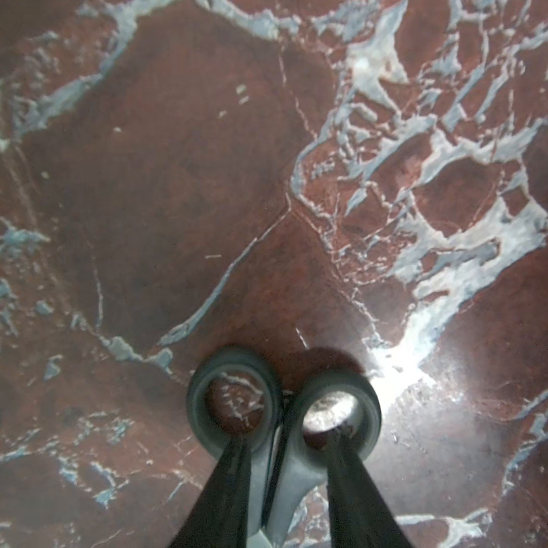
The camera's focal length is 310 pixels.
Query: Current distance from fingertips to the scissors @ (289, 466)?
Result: 0.5in
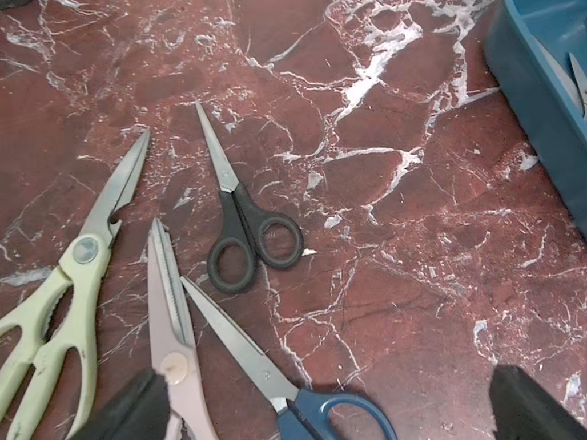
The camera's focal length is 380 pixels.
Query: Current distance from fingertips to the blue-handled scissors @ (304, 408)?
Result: 6.0in
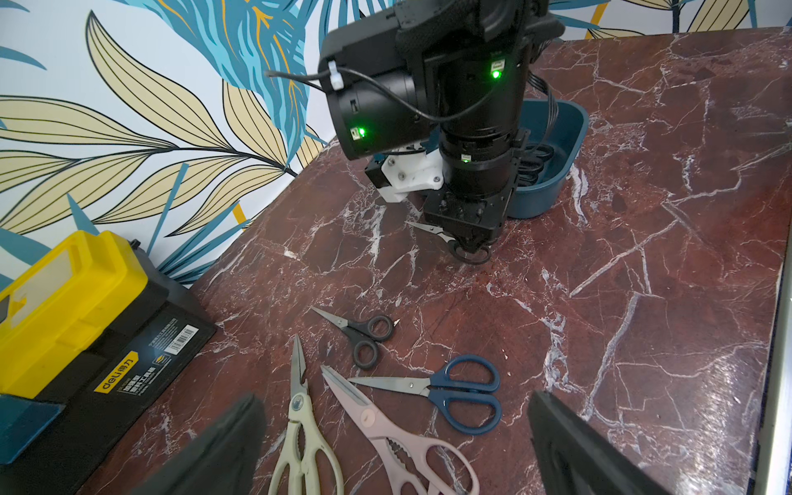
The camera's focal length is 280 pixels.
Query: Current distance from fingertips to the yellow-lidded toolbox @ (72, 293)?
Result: 16.3in
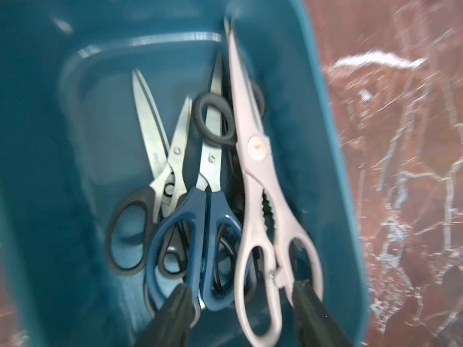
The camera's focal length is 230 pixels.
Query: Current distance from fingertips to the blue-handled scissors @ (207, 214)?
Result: 2.6in
